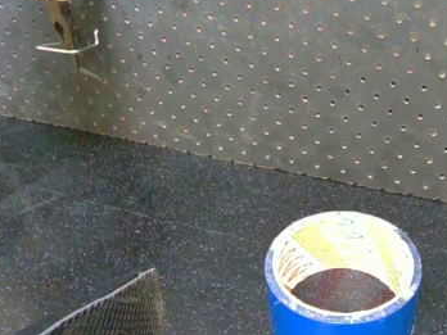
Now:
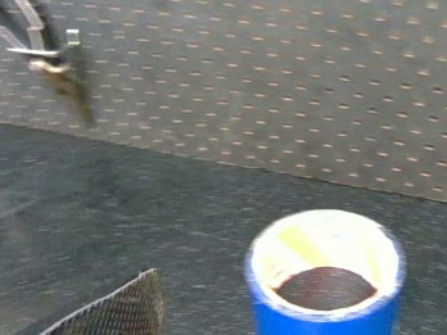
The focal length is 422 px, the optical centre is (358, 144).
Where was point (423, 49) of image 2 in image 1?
[442, 51]
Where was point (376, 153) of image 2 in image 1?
[394, 155]
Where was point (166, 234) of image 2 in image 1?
[184, 232]
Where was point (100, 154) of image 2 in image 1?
[120, 152]
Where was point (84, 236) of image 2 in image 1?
[104, 233]
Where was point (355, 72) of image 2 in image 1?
[373, 74]
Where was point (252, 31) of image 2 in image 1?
[271, 32]
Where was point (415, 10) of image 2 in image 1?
[435, 13]
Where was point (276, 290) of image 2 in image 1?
[292, 291]
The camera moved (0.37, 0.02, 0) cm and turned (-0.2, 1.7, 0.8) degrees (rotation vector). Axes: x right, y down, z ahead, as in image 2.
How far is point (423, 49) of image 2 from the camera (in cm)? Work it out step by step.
Match in image 1: (442, 51)
Lens distortion: small
Corrected for the turn = (442, 51) rotated by (0.2, -1.7, -0.8) degrees = (428, 49)
Disparity in x = 428 - 423 = 5 px, too small to triangulate
Estimated depth ≈ 32.8 cm
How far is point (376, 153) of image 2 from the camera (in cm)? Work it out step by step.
Match in image 1: (394, 155)
Lens distortion: small
Corrected for the turn = (394, 155) rotated by (0.2, -1.7, -0.8) degrees = (382, 153)
Disparity in x = 382 - 376 = 6 px, too small to triangulate
Estimated depth ≈ 37.8 cm
